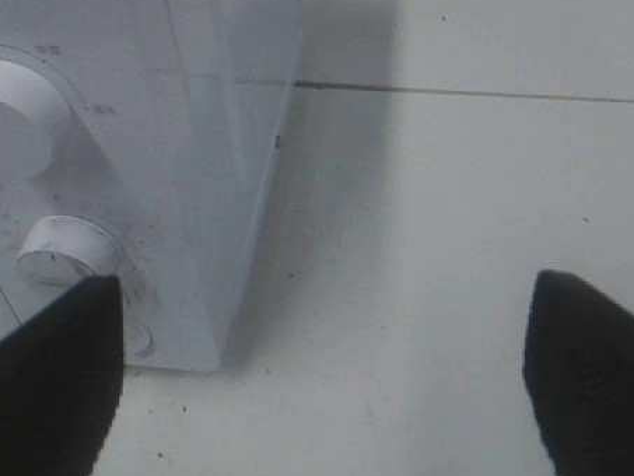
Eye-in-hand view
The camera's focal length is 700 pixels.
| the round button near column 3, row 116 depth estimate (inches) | 8.6 |
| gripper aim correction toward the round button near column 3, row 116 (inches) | left 3.8, up 0.1 |
